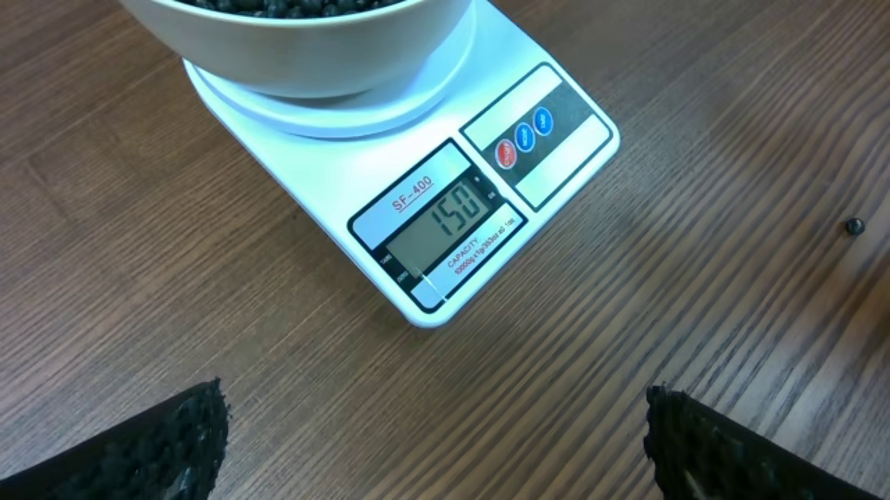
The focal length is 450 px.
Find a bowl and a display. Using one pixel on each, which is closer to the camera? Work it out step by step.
Bowl: at (326, 56), depth ≈ 14.6 cm
Display: at (437, 229), depth ≈ 20.8 cm
Compare the depths: 14.6 < 20.8
Answer: bowl
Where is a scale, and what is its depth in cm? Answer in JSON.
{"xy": [431, 165], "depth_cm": 21.3}
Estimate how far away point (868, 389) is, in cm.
23.5
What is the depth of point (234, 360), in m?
0.20
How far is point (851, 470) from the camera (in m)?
0.22
